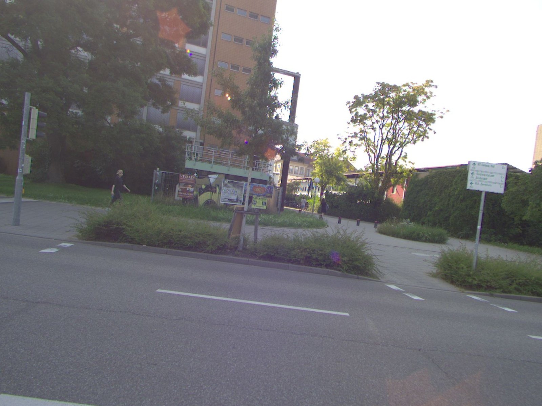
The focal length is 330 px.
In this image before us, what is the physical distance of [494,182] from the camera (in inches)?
347

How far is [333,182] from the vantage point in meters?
50.6

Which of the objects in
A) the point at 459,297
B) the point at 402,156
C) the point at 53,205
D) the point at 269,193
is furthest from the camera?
the point at 402,156

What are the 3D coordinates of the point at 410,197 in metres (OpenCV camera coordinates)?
(14.06, -0.56, 32.99)

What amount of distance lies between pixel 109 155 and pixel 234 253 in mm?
18123

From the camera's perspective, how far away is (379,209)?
1608 inches

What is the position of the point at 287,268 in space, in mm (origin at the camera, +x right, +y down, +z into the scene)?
(423, 1563, 8211)

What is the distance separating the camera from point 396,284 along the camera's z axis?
8281 mm

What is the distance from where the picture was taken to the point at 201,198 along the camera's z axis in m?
19.0

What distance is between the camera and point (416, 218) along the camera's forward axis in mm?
32235

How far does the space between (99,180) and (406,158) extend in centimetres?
3450

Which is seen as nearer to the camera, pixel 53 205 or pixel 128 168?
pixel 53 205

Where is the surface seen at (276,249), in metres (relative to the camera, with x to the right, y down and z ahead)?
(0.14, 1.14, 8.55)

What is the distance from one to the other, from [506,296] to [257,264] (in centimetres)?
643

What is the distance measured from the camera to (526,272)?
8673 millimetres

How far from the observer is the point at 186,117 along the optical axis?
9.05 metres

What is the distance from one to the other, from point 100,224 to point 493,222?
2825 cm

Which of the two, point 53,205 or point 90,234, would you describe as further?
point 53,205

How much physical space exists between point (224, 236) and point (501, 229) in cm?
2625

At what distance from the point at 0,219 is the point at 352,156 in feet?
144

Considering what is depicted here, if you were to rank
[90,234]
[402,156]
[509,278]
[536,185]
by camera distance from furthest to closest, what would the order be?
[402,156] > [536,185] > [509,278] > [90,234]

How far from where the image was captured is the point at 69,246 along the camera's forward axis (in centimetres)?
798

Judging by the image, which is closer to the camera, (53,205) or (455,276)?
(455,276)
